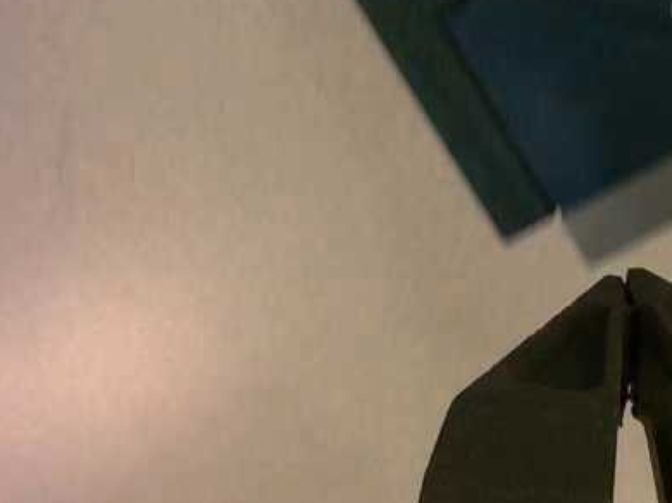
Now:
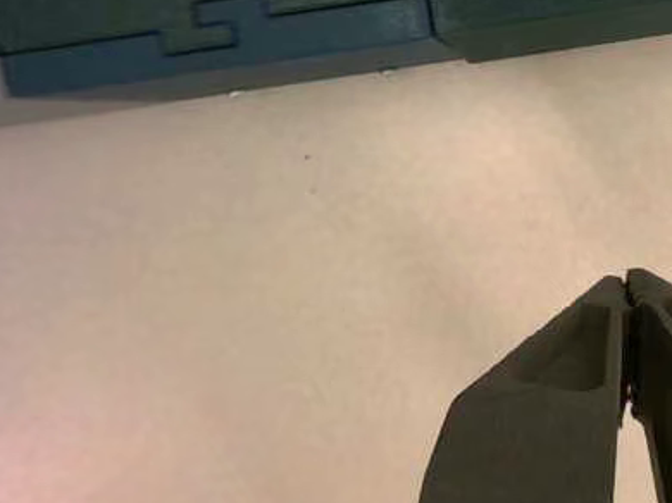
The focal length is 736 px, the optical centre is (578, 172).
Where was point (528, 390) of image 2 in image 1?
on the gripper
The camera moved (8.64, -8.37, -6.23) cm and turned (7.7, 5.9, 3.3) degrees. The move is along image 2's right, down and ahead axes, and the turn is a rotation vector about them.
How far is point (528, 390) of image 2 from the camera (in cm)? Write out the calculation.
Same point in image 1: it moves with the camera, so can't triangulate
Depth ≈ 8.6 cm
